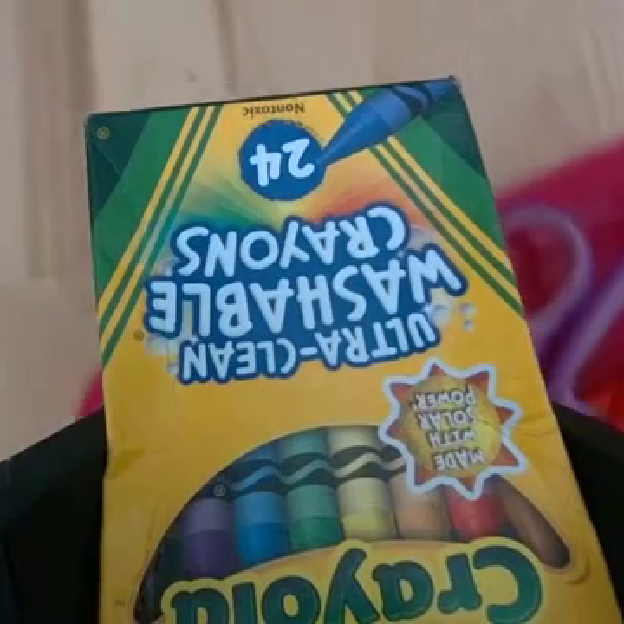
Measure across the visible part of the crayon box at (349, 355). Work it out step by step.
Physical span ≈ 6.6 cm
Endpoints: (103, 362), (531, 351)
Apparent span = sqrt((531 - 103)^2 + (362 - 351)^2) = 428 px
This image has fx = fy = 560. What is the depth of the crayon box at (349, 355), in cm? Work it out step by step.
Depth = focal length * physical span / apparent span = 560 * 6.6 / 428 = 8.6 cm
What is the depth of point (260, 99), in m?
0.104
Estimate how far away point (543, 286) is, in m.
0.170
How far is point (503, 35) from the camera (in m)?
0.193
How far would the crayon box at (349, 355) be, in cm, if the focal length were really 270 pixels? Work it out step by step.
Depth = focal length * physical span / apparent span = 270 * 6.6 / 428 = 4.2 cm
